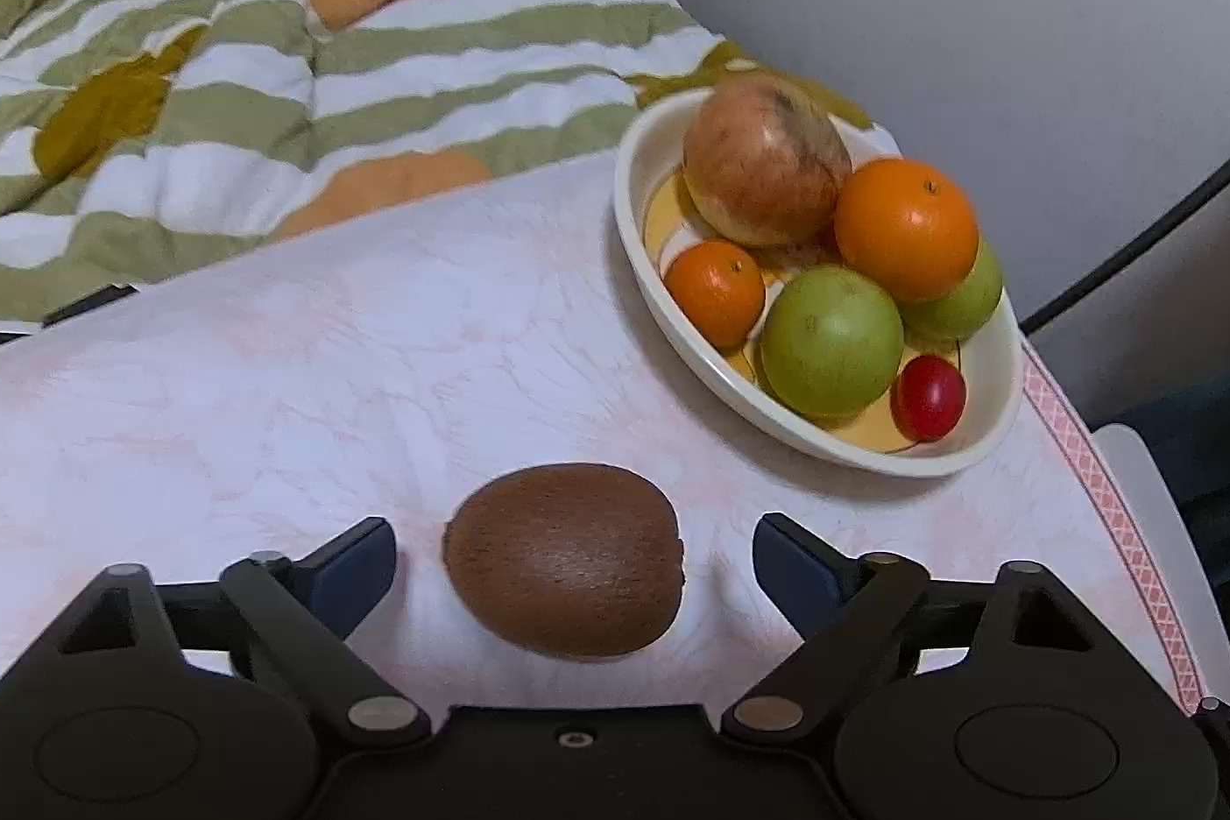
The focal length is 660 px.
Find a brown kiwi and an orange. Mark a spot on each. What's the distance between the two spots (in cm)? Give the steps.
Brown kiwi: at (564, 560), depth ≈ 14.8 cm
Orange: at (905, 223), depth ≈ 20.4 cm
Offset in the image plane ≈ 15.2 cm
Depth offset = 20.4 − 14.8 = 5.6 cm
Total distance = √(offset in the image plane² + depth offset²) = √(15.2² + 5.6²) = 16.2 cm
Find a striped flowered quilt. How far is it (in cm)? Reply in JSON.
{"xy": [136, 101], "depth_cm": 43.7}
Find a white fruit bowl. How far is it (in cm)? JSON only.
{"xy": [652, 148], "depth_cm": 25.7}
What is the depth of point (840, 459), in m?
0.194
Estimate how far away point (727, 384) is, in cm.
19.7
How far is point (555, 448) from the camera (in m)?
0.207
